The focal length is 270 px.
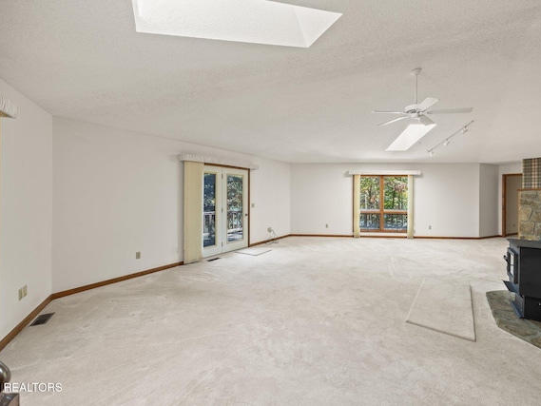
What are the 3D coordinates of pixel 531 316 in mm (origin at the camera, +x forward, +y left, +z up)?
(2748, -2761, -1198)

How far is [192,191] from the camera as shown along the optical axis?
5.27 m

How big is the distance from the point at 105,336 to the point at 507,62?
14.8ft

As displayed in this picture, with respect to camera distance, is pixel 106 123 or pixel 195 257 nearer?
pixel 106 123

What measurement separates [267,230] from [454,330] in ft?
17.9

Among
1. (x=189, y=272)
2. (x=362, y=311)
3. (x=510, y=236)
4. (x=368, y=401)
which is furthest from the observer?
(x=510, y=236)

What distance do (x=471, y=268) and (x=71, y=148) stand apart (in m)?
6.67

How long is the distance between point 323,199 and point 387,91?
5602mm

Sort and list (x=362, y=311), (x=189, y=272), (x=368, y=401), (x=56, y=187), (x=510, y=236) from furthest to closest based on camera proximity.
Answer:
1. (x=510, y=236)
2. (x=189, y=272)
3. (x=56, y=187)
4. (x=362, y=311)
5. (x=368, y=401)

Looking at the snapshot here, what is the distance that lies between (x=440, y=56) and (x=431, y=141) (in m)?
3.64

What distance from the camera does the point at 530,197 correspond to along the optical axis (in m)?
4.16

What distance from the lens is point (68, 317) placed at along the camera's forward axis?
3037 mm

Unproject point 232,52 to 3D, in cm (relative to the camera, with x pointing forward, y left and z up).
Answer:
(214, 30, 119)

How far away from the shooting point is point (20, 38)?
1878 millimetres

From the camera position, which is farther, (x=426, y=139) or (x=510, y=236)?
(x=510, y=236)

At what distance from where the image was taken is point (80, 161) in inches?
151

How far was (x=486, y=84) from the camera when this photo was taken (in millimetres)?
2829

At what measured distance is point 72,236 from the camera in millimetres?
3777

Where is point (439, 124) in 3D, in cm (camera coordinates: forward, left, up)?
(437, -282, 131)

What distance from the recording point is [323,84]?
2872 mm

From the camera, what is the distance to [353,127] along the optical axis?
15.1 ft

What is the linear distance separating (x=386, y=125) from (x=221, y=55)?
338 cm

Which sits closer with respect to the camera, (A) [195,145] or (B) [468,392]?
(B) [468,392]
